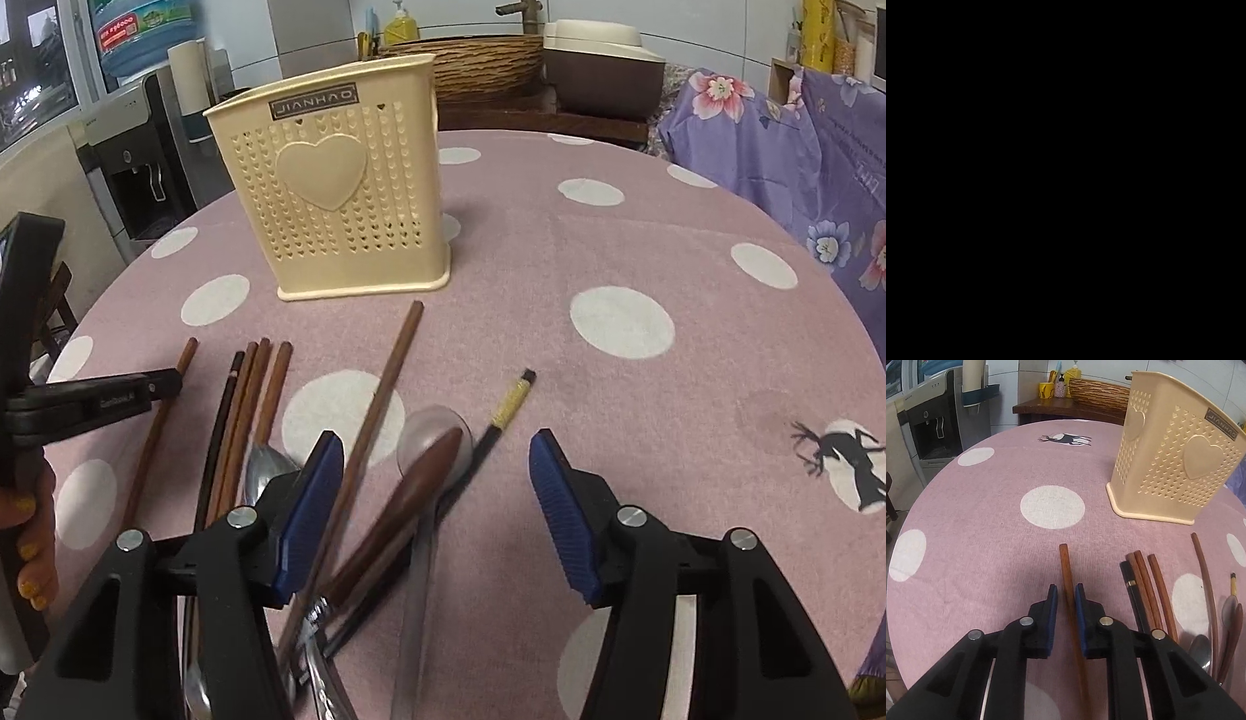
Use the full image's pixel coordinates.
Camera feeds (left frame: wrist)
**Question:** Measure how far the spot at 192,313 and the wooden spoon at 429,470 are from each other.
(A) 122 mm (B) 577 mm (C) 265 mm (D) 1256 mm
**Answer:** (C)

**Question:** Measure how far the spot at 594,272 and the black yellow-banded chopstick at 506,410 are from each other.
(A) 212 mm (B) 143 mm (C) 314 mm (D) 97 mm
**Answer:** (B)

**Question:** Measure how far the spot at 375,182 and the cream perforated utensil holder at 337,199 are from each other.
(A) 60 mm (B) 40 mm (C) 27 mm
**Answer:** (C)

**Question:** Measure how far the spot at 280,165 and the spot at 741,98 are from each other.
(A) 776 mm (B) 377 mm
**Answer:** (A)

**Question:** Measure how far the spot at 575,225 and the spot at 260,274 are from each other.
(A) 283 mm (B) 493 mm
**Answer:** (A)

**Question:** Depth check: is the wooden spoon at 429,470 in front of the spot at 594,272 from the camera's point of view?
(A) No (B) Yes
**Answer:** (B)

